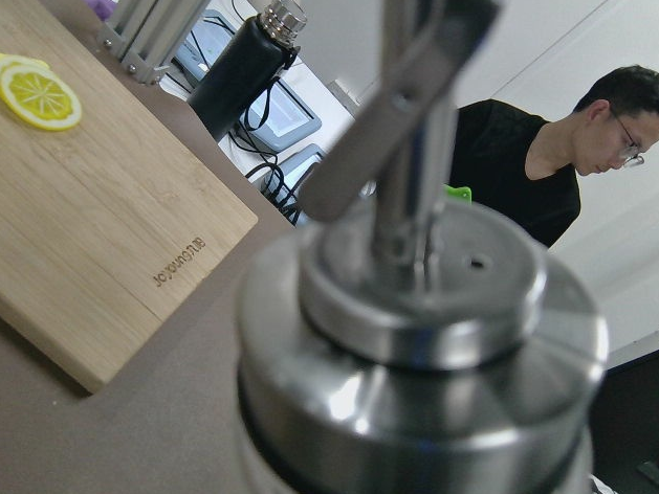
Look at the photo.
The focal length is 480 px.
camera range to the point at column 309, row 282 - 13.6 cm.
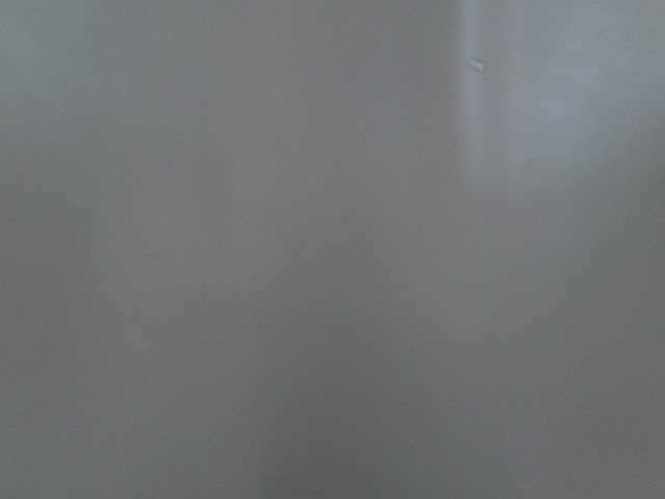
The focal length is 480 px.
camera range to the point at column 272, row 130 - 39.7 cm.
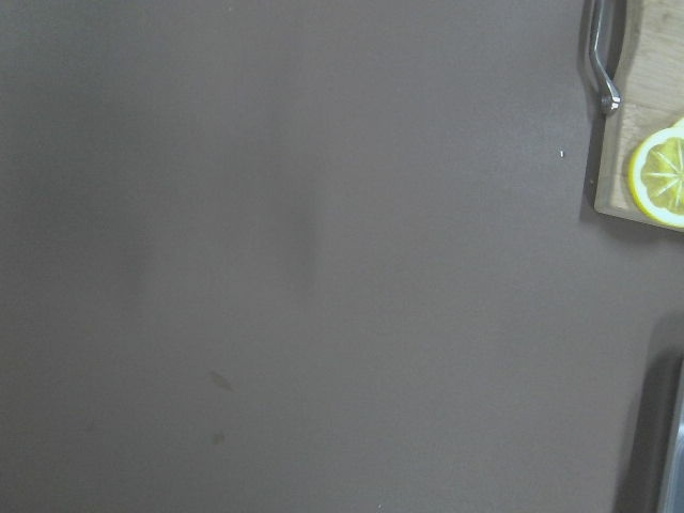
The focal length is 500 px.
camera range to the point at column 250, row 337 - 26.8 cm.
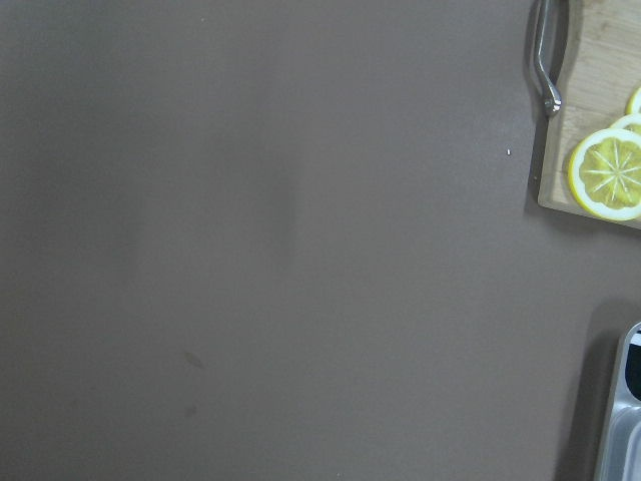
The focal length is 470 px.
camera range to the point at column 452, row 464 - 28.5 cm.
